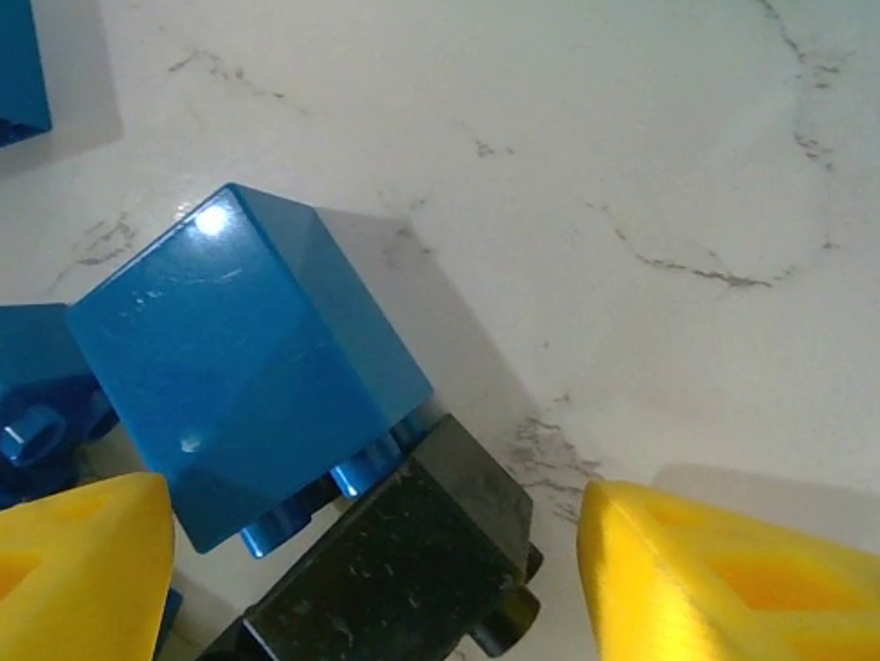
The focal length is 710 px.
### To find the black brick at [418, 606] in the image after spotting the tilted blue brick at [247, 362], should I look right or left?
Right.

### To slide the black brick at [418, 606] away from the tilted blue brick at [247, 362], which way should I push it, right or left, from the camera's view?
Right.

